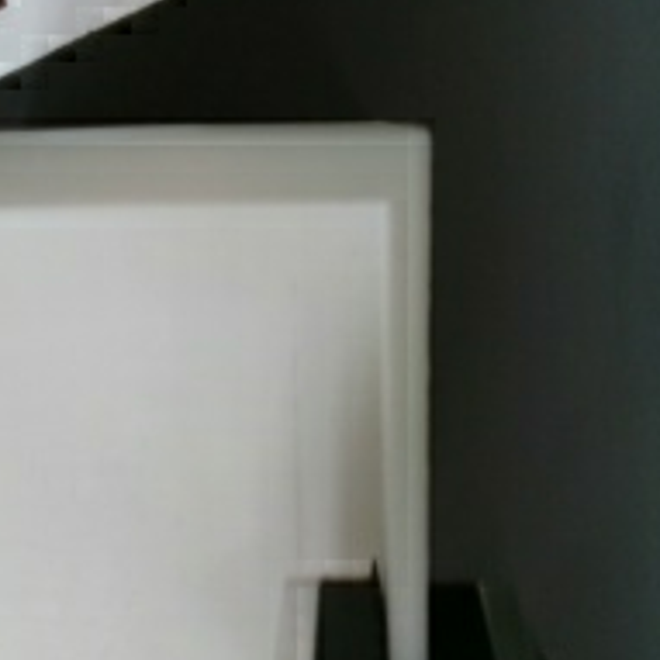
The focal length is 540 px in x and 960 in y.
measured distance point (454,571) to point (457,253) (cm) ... 6.5
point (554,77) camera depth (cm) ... 17.1
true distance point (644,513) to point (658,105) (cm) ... 7.9
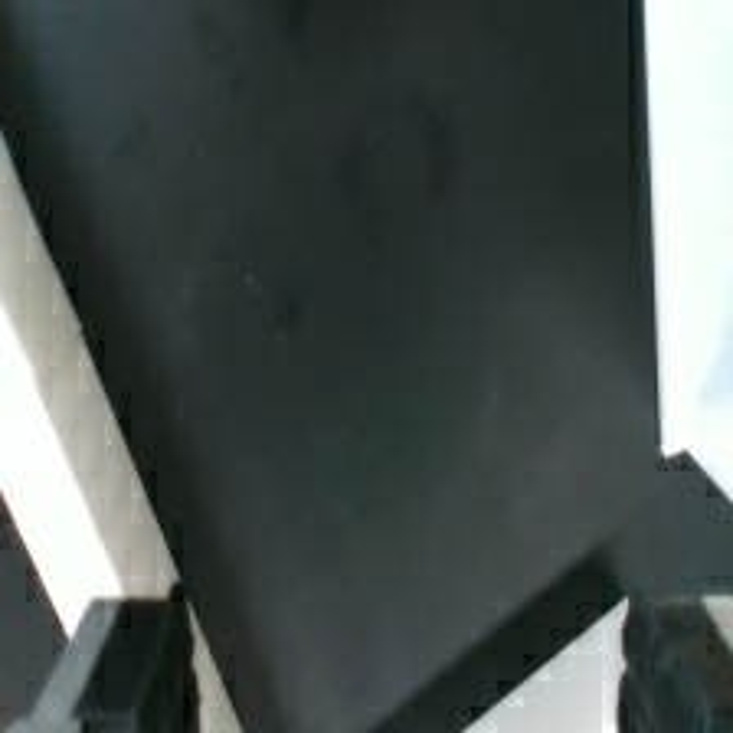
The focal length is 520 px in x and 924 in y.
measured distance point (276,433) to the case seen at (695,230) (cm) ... 15.6
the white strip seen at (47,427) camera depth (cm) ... 15.3
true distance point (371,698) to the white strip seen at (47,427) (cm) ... 13.0
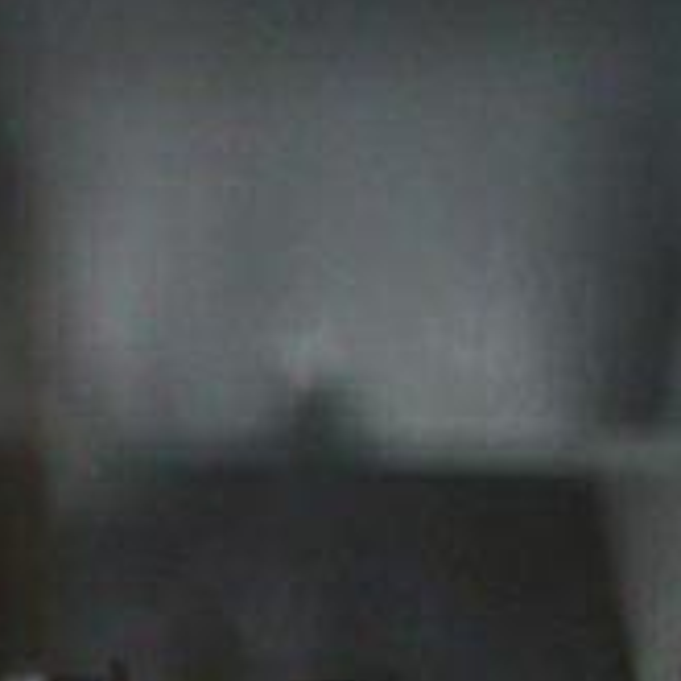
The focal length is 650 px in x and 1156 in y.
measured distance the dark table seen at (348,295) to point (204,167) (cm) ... 2.1
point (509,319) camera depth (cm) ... 9.1
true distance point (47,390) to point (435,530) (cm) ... 5.7
